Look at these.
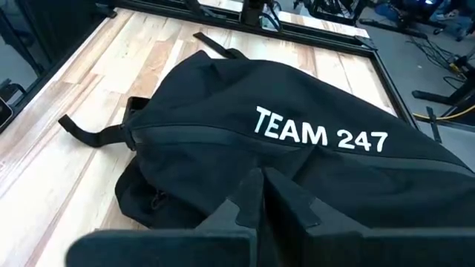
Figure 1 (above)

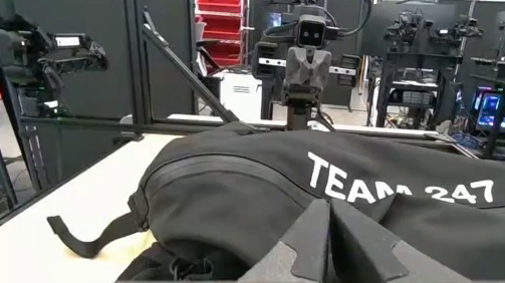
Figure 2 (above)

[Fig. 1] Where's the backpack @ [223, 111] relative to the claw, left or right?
left
